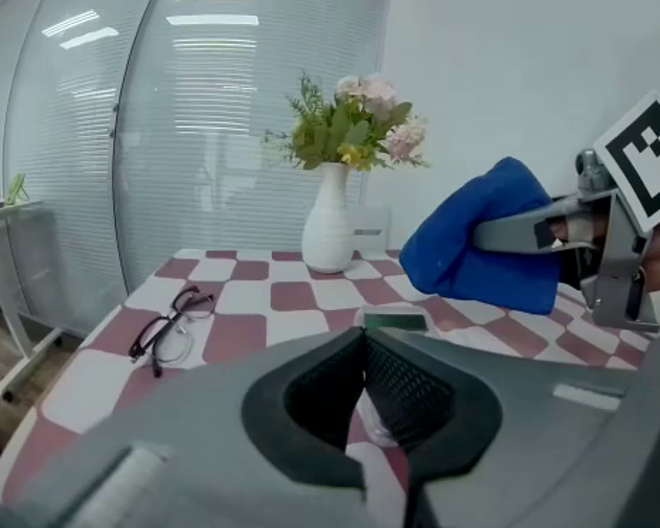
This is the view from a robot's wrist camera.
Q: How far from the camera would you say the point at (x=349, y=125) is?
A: about 280 mm
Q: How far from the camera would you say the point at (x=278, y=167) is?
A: about 784 mm
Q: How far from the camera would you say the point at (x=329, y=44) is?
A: about 602 mm
